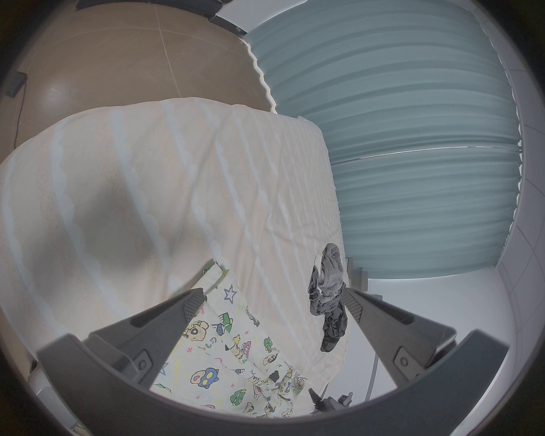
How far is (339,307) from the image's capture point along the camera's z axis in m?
0.690

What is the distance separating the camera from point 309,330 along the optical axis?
1.672ft

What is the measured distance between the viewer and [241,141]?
28.2 cm

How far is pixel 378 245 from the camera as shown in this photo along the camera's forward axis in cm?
149.7

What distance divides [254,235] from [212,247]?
0.319ft

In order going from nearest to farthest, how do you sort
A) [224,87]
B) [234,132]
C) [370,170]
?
[234,132]
[224,87]
[370,170]

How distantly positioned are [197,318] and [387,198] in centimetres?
166.1

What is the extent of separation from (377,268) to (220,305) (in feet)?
7.264

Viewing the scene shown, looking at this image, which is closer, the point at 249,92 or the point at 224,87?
the point at 224,87

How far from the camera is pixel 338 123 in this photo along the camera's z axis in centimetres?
112.7

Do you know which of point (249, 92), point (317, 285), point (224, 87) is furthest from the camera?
point (249, 92)

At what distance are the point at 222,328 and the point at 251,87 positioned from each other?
1626mm

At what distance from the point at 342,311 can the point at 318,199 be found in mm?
650

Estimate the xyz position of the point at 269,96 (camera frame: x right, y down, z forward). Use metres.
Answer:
(-0.027, -1.293, 1.283)

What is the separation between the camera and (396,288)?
1481 millimetres

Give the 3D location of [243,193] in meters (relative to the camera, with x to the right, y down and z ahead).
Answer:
(-0.054, -0.047, 0.276)

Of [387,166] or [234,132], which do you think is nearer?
[234,132]

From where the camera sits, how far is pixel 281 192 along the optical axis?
39.9 cm

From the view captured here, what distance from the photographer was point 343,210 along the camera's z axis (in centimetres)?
152.5

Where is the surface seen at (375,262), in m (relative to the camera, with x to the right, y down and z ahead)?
(1.365, 0.592, 1.658)

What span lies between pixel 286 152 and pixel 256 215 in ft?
0.888

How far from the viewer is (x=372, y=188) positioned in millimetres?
1257

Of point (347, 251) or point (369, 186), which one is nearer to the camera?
point (369, 186)
